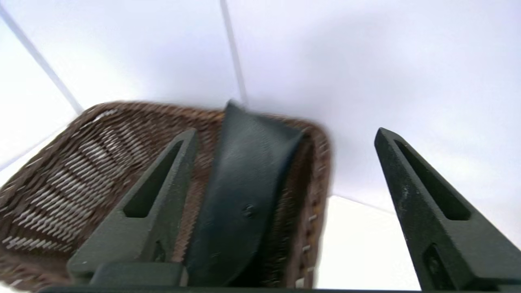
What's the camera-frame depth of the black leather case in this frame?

21.7 cm

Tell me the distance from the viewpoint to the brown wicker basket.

27.9 cm

